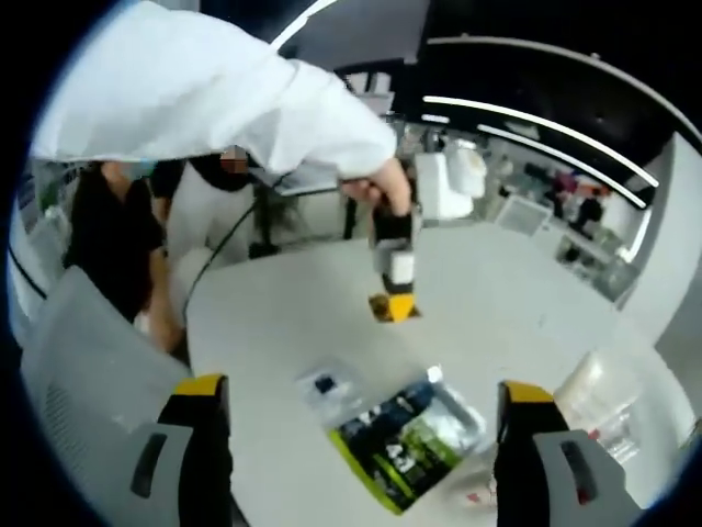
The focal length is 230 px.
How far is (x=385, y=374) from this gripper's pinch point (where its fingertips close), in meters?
0.16

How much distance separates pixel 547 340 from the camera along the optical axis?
0.35 meters

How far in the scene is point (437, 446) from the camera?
0.627ft

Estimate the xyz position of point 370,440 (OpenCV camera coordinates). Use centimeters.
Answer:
(0.5, 17.2, 19.4)

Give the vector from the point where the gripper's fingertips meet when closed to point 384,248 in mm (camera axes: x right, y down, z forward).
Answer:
(6, -77, 78)

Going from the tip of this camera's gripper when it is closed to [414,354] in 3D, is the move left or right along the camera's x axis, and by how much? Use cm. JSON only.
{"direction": "right", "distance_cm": 5.7}

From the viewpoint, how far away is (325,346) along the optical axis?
29.6 centimetres

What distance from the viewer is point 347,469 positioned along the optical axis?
16.6 centimetres

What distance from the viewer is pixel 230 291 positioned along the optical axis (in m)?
0.35

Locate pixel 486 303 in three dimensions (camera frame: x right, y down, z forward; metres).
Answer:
(0.253, 0.063, 0.436)

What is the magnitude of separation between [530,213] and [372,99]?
152.0 cm

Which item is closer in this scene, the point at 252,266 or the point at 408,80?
the point at 252,266

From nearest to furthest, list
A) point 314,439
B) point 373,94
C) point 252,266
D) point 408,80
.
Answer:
point 314,439 < point 252,266 < point 373,94 < point 408,80

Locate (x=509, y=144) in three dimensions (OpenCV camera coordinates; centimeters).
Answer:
(230.0, -205.7, 276.1)

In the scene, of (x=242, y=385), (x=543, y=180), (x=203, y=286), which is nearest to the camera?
(x=242, y=385)

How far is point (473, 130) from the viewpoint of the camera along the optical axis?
3.03 m

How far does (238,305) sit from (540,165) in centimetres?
411.7

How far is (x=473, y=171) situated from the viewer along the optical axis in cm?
16.7

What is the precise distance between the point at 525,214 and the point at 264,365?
1.86m

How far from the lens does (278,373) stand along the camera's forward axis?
247 millimetres

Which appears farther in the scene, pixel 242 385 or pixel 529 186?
pixel 529 186

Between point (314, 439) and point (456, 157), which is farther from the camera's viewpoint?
point (314, 439)

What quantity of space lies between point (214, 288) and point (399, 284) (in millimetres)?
328

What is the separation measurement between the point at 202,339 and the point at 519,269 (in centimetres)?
80.0

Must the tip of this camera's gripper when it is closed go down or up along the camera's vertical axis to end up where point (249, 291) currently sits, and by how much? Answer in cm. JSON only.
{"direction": "up", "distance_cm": 2.5}

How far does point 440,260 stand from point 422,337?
0.28 m

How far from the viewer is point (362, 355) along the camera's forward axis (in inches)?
11.58
